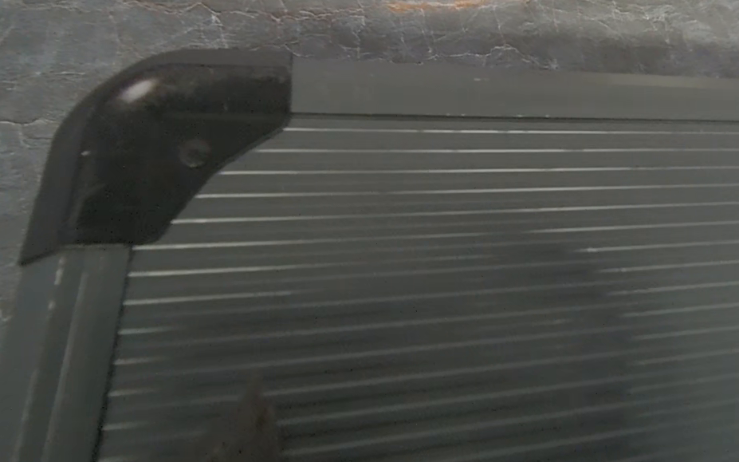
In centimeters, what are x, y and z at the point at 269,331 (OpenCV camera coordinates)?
(-1.8, 1.7, 11.9)

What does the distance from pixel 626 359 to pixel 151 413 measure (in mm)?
94

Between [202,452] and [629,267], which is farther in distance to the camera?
[629,267]

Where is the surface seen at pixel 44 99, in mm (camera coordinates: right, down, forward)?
(-120, -50, 238)

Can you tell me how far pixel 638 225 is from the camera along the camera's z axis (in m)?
0.128

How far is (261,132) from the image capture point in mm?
129

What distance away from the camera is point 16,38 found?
246mm

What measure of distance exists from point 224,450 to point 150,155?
5.9 centimetres

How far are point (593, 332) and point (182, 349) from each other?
8.4cm

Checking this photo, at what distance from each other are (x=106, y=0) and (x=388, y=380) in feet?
0.703

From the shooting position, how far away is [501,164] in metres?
0.131

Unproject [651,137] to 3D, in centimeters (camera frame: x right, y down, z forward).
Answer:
(7.9, -2.3, 13.6)

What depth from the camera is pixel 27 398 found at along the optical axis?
0.113 metres

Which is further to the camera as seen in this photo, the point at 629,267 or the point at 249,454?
the point at 629,267

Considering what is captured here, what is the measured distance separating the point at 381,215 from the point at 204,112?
44 millimetres

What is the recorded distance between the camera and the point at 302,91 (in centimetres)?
13.3

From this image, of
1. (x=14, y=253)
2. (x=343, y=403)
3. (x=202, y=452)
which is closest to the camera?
(x=202, y=452)

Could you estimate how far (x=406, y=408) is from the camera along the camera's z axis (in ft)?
0.379

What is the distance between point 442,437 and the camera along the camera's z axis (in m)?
0.114

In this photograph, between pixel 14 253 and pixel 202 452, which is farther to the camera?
pixel 14 253

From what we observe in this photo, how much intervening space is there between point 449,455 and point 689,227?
0.261ft

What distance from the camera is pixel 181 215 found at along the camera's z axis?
0.408 ft

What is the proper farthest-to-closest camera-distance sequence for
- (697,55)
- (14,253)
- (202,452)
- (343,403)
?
1. (697,55)
2. (14,253)
3. (343,403)
4. (202,452)
